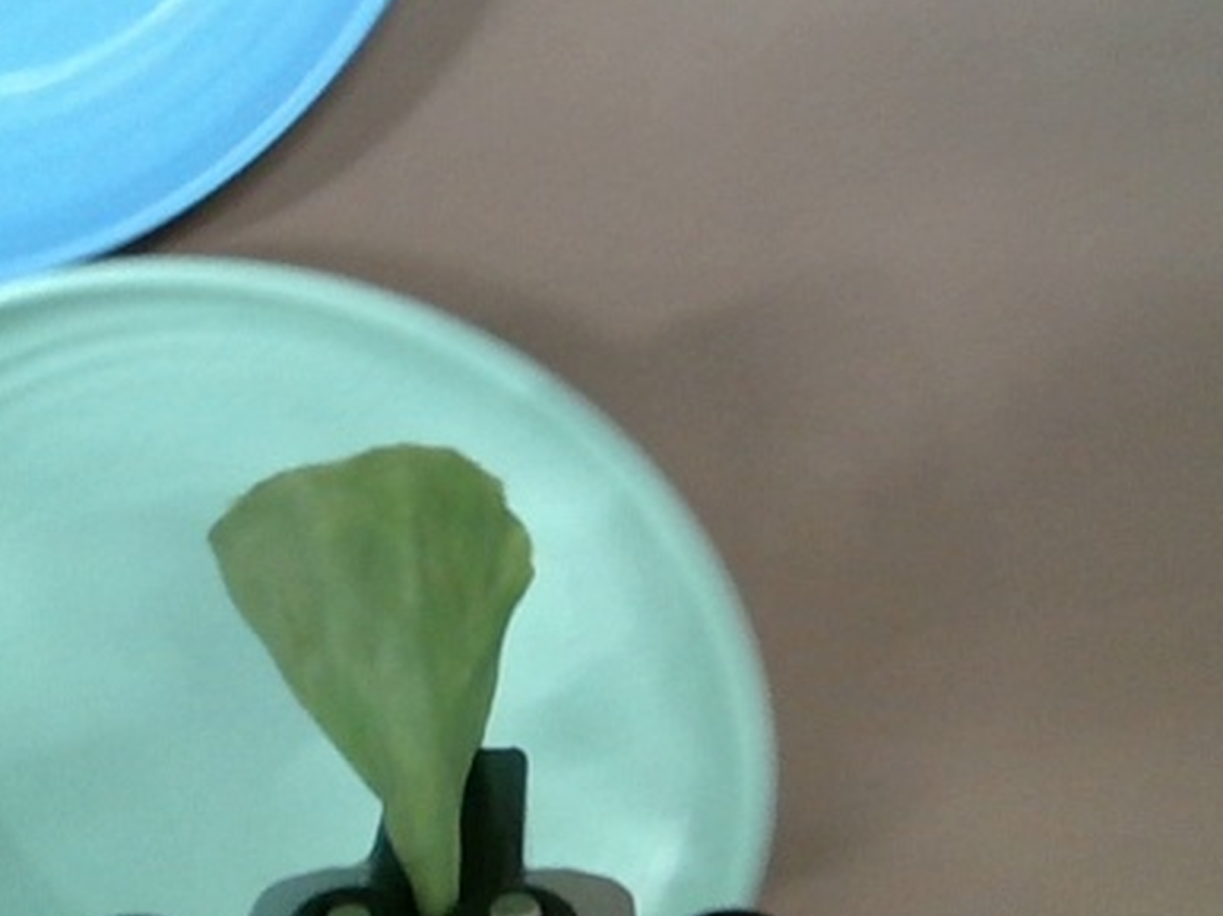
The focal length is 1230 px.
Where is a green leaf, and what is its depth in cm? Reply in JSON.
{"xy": [378, 568], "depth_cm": 13.4}
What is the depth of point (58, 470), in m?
0.225
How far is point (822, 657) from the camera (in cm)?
23.1
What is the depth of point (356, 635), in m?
0.132
